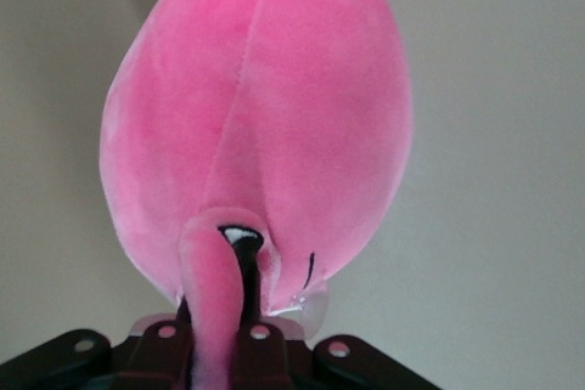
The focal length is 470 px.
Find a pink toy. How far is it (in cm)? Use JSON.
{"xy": [257, 109], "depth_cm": 15.9}
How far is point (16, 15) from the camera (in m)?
0.329
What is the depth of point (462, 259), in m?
0.386
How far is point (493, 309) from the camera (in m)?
0.409
